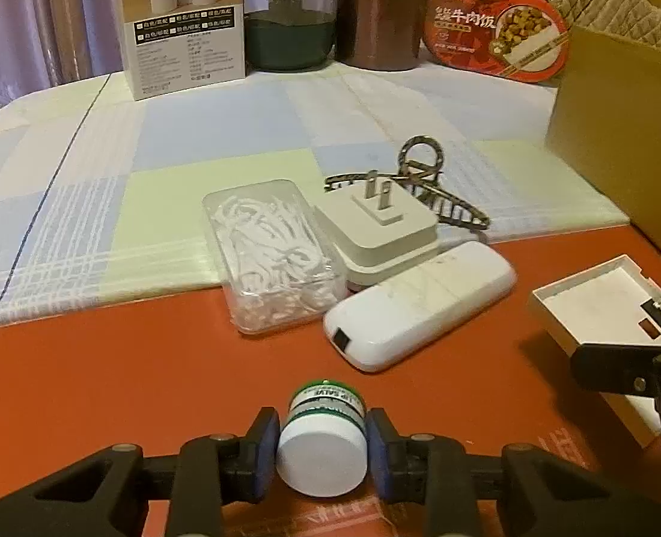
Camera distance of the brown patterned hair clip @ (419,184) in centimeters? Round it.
approx. 28 centimeters
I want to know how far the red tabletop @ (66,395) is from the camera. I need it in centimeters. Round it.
approx. 18 centimeters
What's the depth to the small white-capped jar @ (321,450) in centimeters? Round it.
approx. 13 centimeters
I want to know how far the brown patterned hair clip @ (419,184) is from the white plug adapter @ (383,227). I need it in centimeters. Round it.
approx. 6 centimeters
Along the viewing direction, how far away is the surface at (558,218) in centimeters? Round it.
approx. 30 centimeters
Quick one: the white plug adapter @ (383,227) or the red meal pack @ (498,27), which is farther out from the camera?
the red meal pack
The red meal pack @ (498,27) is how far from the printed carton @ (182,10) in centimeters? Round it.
approx. 39 centimeters
